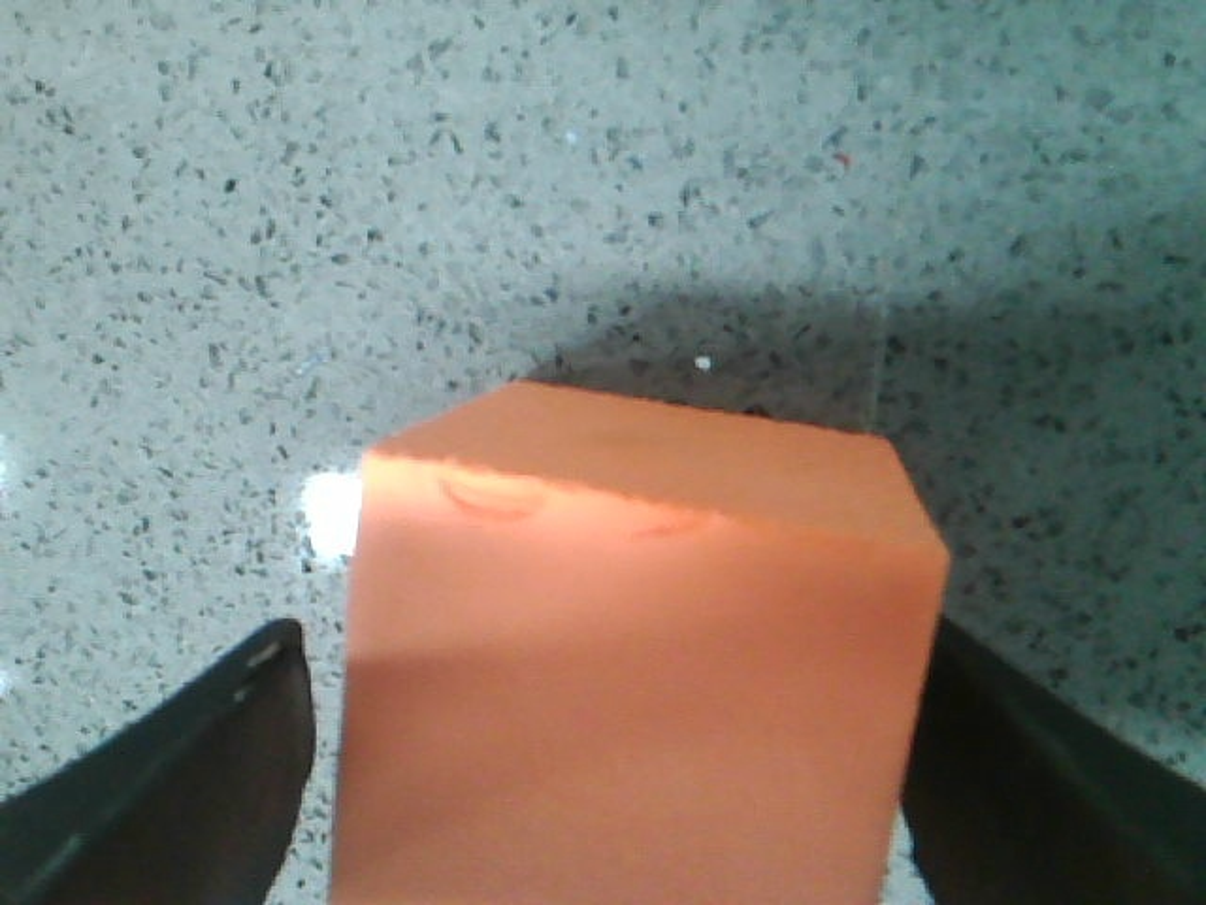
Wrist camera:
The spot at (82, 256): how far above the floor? Approx. 0.0 centimetres
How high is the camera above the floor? Approx. 14.9 centimetres
